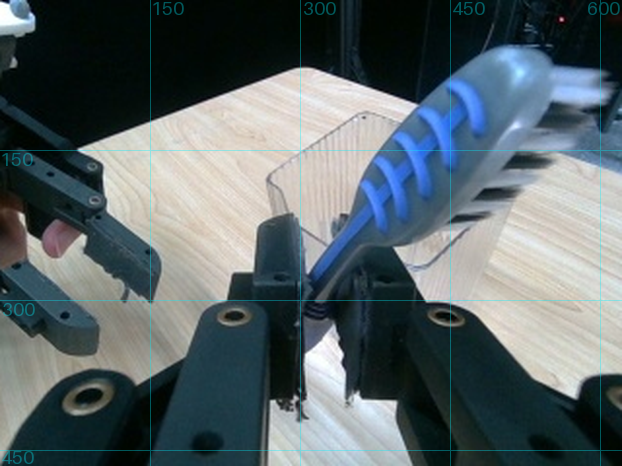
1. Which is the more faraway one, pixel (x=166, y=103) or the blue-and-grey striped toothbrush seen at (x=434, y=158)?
pixel (x=166, y=103)
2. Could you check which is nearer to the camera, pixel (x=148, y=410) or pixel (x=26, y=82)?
pixel (x=148, y=410)
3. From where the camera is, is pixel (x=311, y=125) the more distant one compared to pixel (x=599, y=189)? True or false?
true
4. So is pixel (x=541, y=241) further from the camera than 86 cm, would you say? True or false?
false
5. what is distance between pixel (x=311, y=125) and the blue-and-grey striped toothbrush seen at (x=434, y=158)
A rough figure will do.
48 cm
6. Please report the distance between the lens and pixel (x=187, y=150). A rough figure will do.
49 cm
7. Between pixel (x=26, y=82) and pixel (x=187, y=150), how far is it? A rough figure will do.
58 cm
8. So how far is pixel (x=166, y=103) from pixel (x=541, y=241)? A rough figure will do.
98 cm
